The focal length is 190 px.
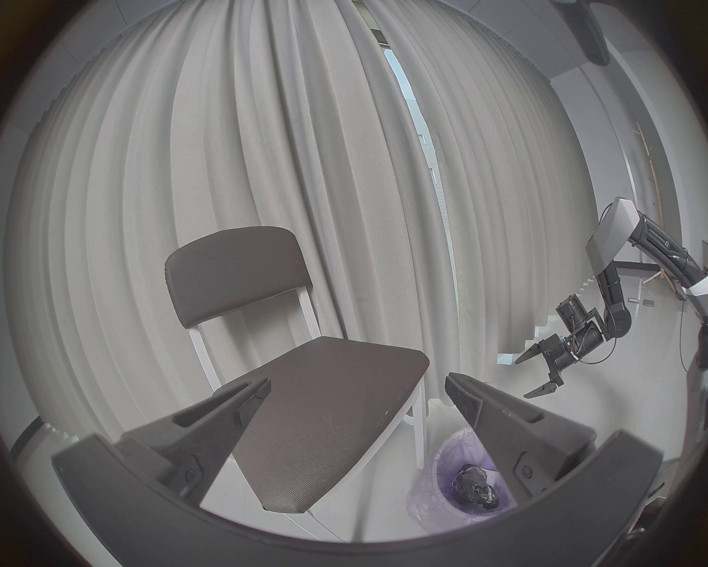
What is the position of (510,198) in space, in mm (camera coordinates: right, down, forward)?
(719, -392, 671)

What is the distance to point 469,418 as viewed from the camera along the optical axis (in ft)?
0.211

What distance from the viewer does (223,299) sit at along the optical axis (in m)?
0.412

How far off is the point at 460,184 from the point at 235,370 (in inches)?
38.37

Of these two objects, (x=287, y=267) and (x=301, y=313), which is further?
(x=301, y=313)

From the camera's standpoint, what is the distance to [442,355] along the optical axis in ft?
2.091

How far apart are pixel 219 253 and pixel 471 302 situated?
0.798 m

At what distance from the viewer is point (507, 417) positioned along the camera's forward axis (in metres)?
0.044

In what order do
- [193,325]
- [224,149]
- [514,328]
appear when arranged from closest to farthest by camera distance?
[193,325] < [224,149] < [514,328]

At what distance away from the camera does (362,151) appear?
1.726 ft

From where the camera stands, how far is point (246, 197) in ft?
1.797

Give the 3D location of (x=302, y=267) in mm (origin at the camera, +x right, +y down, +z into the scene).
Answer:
(-152, -53, 572)

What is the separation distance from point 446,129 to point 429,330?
2.381ft

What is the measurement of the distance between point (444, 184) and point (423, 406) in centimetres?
69.5

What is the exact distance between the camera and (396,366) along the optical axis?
347 millimetres

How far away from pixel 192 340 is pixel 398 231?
0.616m

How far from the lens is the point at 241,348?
55.0cm

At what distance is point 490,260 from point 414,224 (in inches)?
13.12

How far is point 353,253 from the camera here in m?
0.541

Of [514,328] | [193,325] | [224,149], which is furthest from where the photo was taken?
[514,328]

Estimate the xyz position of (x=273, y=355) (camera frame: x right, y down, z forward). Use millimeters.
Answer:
(-270, 241, 603)

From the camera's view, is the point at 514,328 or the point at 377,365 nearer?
the point at 377,365

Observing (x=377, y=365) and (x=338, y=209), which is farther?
(x=338, y=209)
